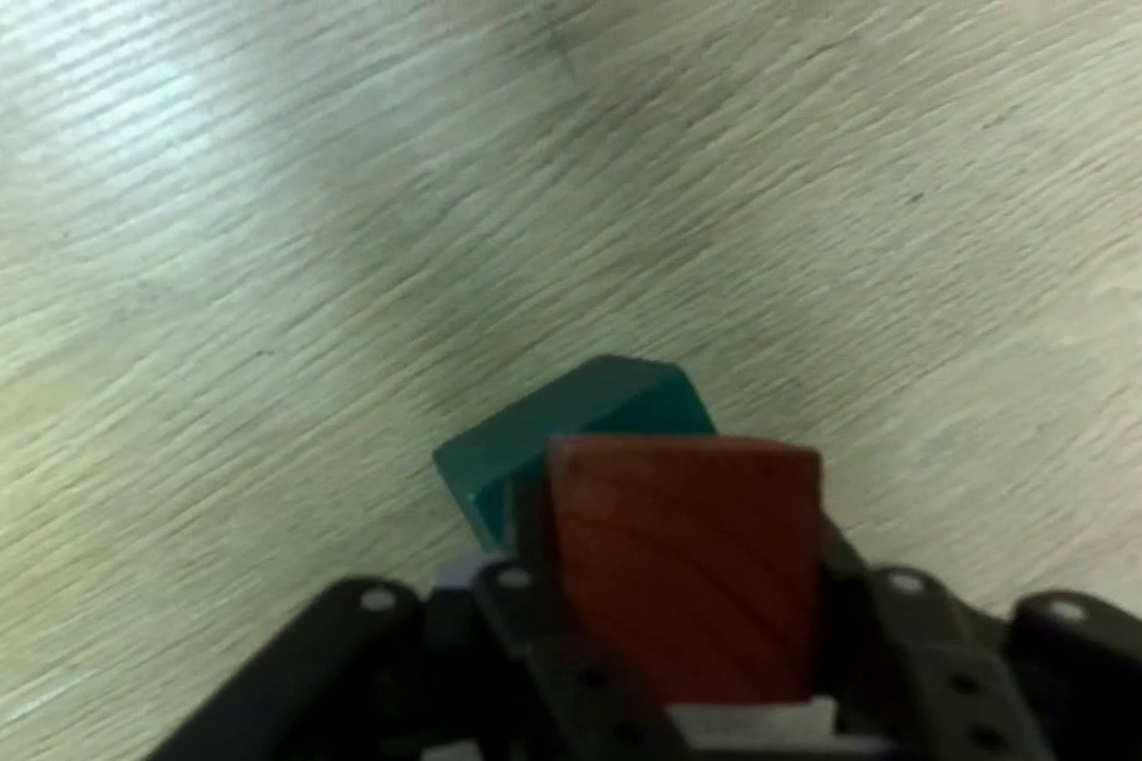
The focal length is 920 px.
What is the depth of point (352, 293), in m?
0.212
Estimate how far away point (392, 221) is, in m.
0.212
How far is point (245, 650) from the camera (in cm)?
21.9
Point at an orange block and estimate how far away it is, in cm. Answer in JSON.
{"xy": [691, 572], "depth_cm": 13.8}
